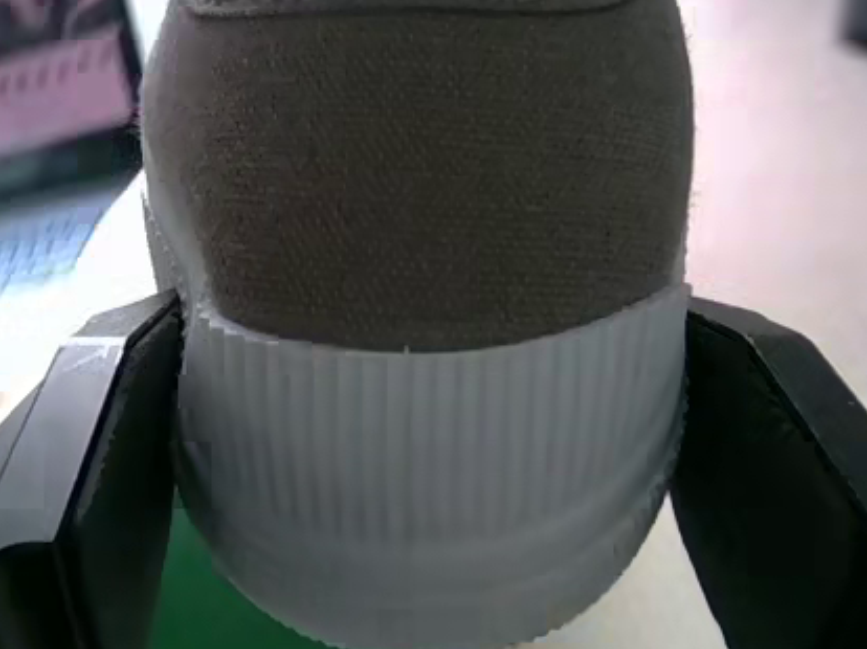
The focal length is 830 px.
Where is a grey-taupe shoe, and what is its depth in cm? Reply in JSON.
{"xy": [417, 126], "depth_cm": 7.0}
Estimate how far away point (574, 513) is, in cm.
7.7
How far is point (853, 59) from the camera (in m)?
0.45
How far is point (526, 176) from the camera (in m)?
0.07
